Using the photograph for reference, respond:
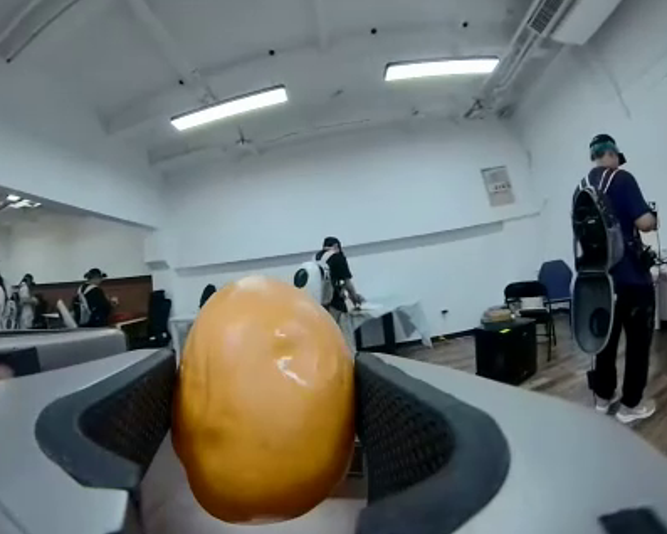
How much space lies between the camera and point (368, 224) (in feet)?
12.77

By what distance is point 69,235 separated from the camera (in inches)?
150.62

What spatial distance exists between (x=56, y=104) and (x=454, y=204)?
18.365 feet

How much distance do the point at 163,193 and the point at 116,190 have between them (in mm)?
1163

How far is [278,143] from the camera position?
12.692 ft

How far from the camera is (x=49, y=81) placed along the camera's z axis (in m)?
1.25

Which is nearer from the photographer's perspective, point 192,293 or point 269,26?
point 269,26

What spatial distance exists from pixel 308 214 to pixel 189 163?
2357 millimetres

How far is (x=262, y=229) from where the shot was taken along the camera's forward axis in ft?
12.79

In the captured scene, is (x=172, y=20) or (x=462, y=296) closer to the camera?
(x=172, y=20)

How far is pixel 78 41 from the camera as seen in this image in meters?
1.08

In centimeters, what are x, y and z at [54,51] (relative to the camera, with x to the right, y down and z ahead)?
(-271.3, -219.3, 101.2)

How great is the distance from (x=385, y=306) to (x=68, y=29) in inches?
178.54

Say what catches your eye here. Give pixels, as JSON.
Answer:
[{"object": "food", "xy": [266, 395]}]

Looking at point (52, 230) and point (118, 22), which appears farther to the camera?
point (52, 230)

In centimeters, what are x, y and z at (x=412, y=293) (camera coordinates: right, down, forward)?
(117.9, 39.5, 393.4)

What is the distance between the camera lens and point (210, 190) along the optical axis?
152.47 inches

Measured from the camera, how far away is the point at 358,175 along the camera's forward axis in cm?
387.9
